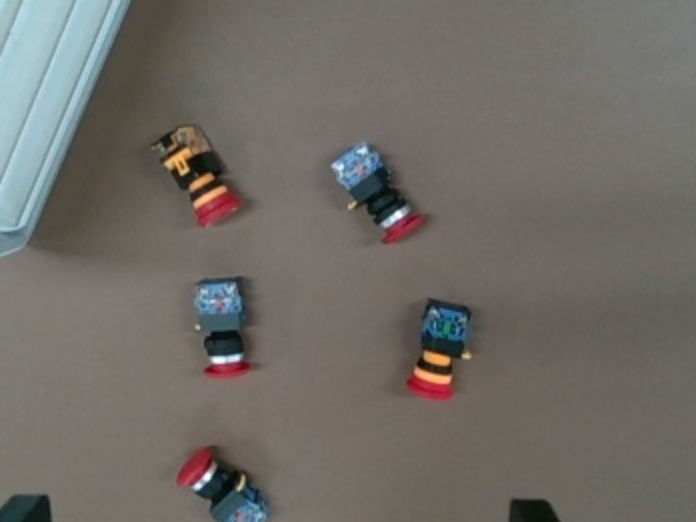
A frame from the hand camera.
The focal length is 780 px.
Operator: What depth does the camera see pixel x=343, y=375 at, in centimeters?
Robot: 65.2 cm
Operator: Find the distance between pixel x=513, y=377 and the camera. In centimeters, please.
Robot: 65.0 cm
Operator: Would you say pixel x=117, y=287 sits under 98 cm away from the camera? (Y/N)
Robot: Y
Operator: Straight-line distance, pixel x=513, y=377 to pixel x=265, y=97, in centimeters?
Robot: 30.7 cm
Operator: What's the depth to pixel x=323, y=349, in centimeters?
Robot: 64.9 cm
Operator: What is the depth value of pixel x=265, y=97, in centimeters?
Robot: 61.4 cm
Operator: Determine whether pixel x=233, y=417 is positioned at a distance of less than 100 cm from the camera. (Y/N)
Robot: Y
